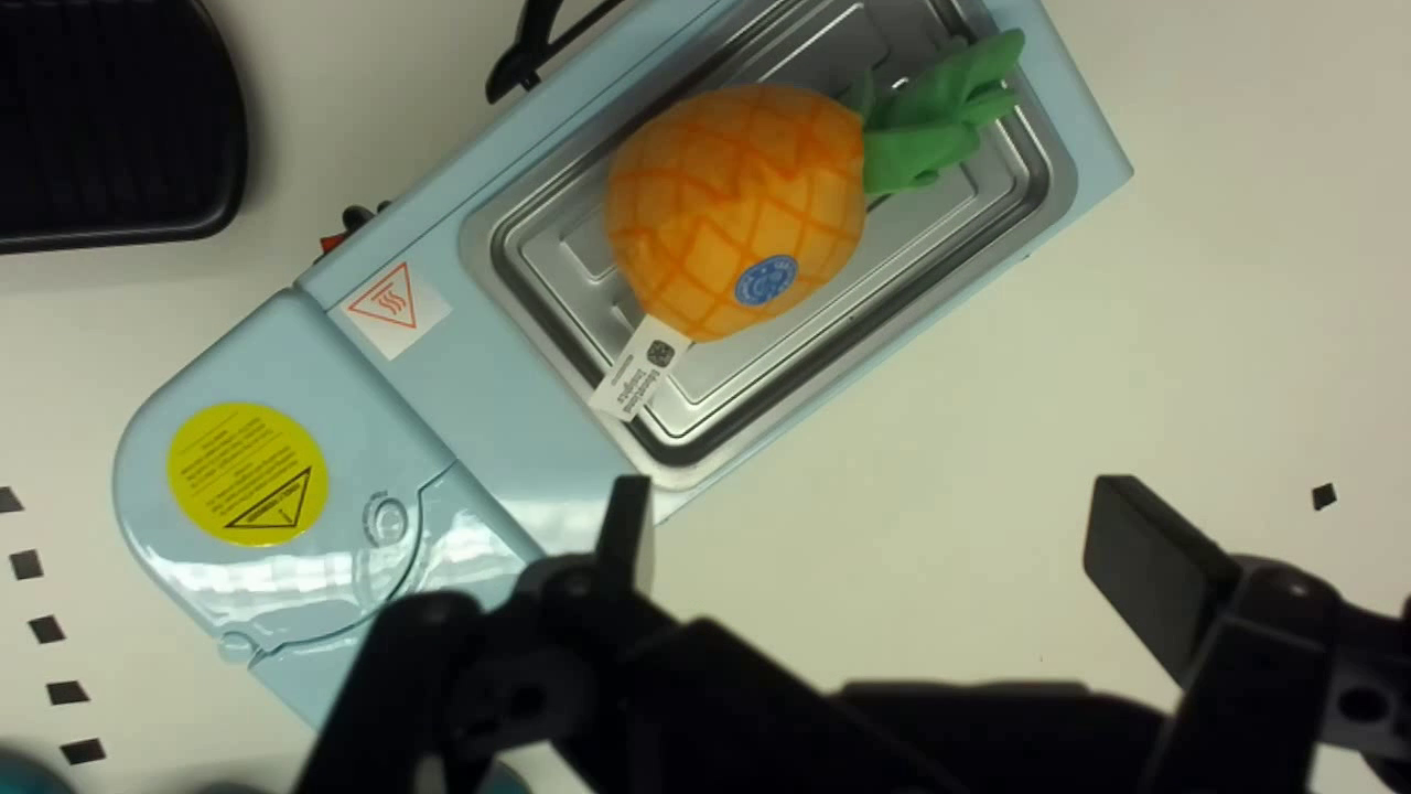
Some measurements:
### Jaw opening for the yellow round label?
about 0.064 meters

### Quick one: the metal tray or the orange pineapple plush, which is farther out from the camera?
the metal tray

